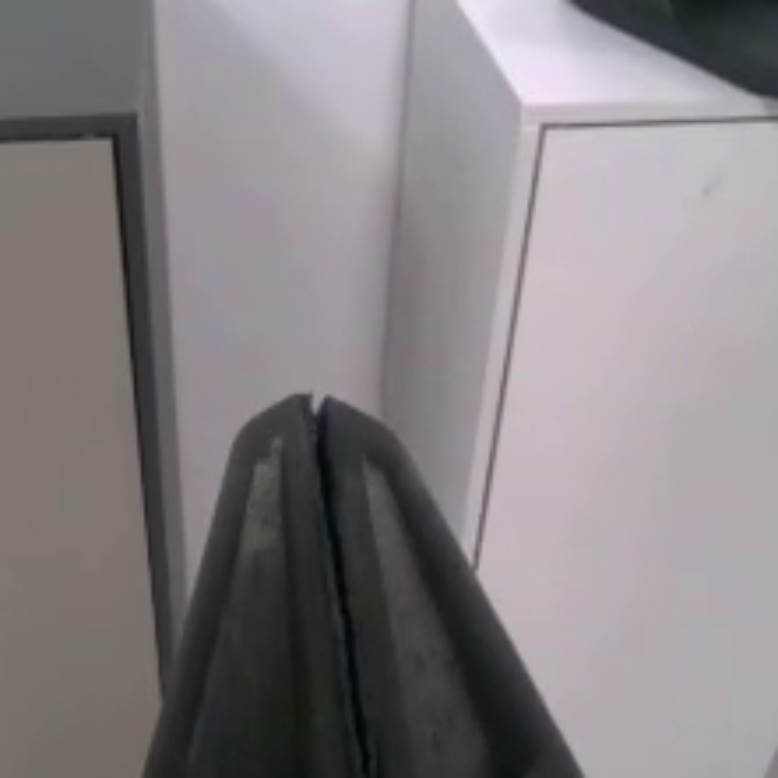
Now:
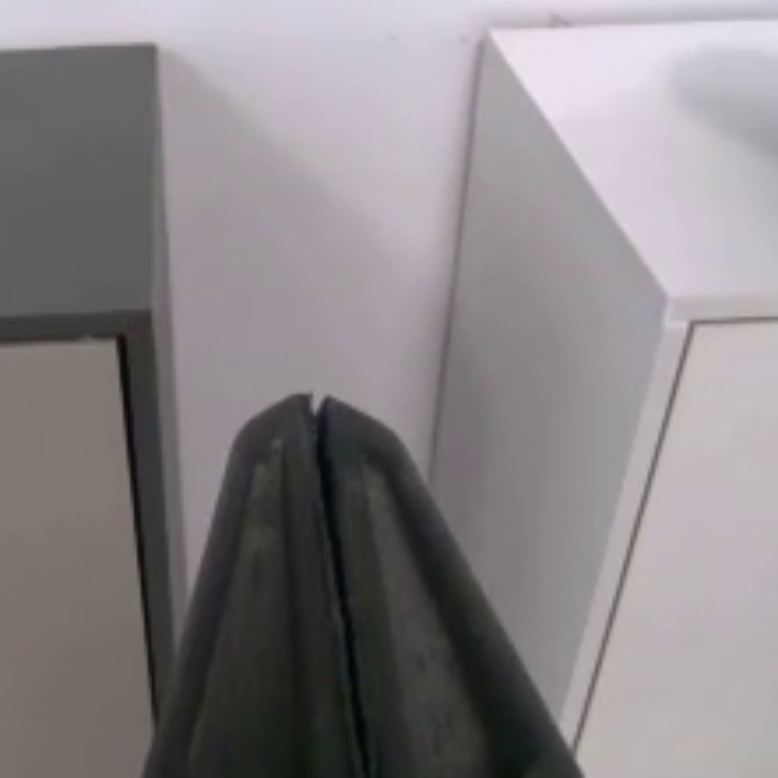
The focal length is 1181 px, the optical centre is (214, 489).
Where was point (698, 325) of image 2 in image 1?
[548, 129]
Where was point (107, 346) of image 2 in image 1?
[103, 144]
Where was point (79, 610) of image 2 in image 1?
[83, 376]
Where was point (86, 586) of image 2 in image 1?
[88, 353]
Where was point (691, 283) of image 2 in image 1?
[543, 96]
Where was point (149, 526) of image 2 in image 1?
[137, 299]
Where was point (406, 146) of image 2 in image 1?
[356, 44]
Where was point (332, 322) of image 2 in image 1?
[298, 201]
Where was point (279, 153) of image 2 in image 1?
[252, 50]
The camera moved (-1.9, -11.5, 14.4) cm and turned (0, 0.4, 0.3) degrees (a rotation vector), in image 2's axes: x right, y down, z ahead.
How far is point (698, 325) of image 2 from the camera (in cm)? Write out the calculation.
Match in image 1: (548, 129)
Lens distortion: small
With the camera's turn undone = (548, 129) rotated by (0, -0.4, -0.3) degrees = (537, 128)
Disparity in y = 128 - 325 = -197 px
Pixels from centre = 128 - 489 = -361 px
Depth = (focal length × move down - pixels from centre × move ahead) / disparity = (1181 × (-11.5) - (-361) × 14.4) / (-197) = (-13581.5 - (-5198.4)) / (-197) = -8383.1 / (-197) = 42.6 cm
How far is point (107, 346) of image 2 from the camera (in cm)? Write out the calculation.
Match in image 1: (103, 144)
Lens distortion: small
With the camera's turn undone = (103, 144) rotated by (0, -0.4, -0.3) degrees = (93, 144)
Disparity in y = 144 - 346 = -202 px
Pixels from centre = 144 - 489 = -345 px
Depth = (focal length × move down - pixels from centre × move ahead) / disparity = (1181 × (-11.5) - (-345) × 14.4) / (-202) = (-13581.5 - (-4968)) / (-202) = -8613.5 / (-202) = 42.6 cm
